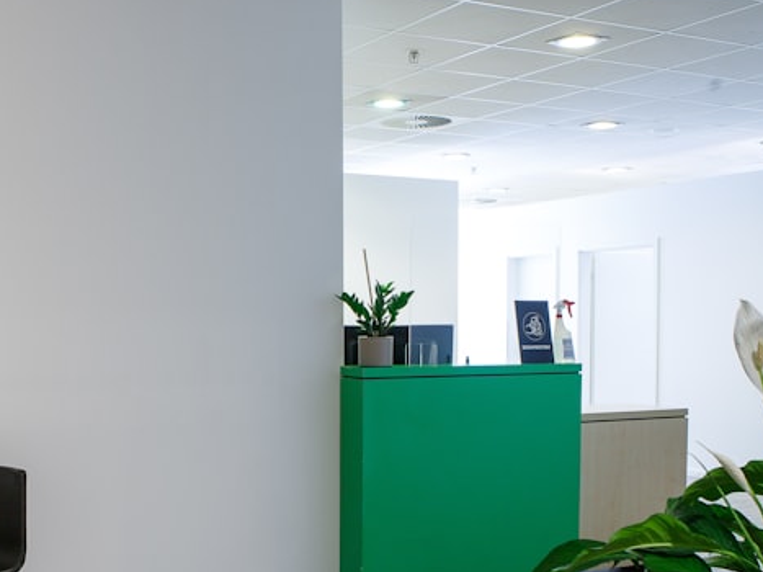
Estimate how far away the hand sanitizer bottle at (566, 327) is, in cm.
570.5
